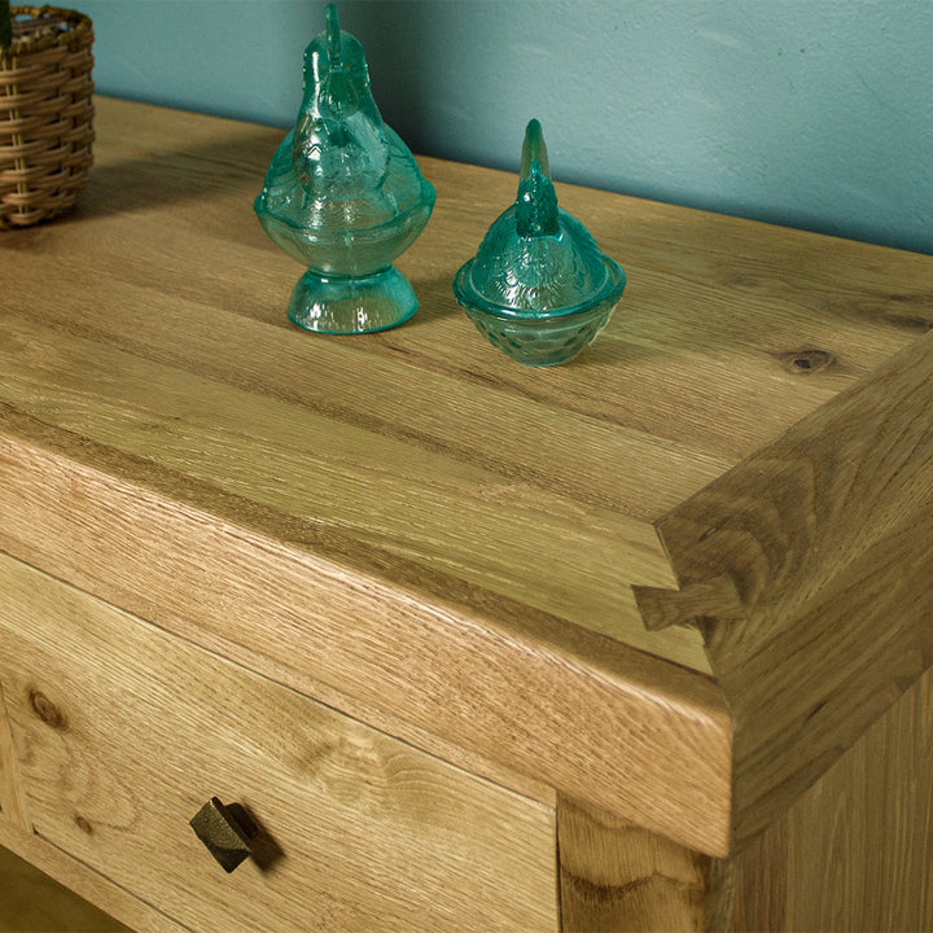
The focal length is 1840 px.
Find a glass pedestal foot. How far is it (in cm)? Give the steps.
Position in the image: (351, 302)
Edge pixels: (289, 306), (416, 298)
Size in pixels = sqrt((416 - 289)^2 + (306 - 298)^2) = 127 px
Physical size ≈ 5.3 cm
Depth = focal length * physical size / size in pixels = 1840 * 5.3 / 127 = 76.8 cm
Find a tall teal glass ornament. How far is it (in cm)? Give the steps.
Position in the image: (345, 196)
Edge pixels: (332, 4), (353, 333)
Size in pixels = sqrt((353 - 332)^2 + (333 - 4)^2) = 330 px
Physical size ≈ 13.4 cm
Depth = focal length * physical size / size in pixels = 1840 * 13.4 / 330 = 74.7 cm
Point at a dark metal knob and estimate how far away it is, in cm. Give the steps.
Position in the image: (224, 832)
Edge pixels: (206, 802), (244, 859)
Size in pixels = sqrt((244 - 206)^2 + (859 - 802)^2) = 69 px
Physical size ≈ 2.6 cm
Depth = focal length * physical size / size in pixels = 1840 * 2.6 / 69 = 69.3 cm
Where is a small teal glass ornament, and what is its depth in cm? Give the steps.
Position in the image: (539, 272)
Edge pixels: (531, 122), (544, 363)
Size in pixels = sqrt((544 - 531)^2 + (363 - 122)^2) = 241 px
Physical size ≈ 9.3 cm
Depth = focal length * physical size / size in pixels = 1840 * 9.3 / 241 = 71.0 cm
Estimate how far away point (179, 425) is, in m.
0.69
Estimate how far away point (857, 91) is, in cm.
84.5
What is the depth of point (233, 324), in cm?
78.0
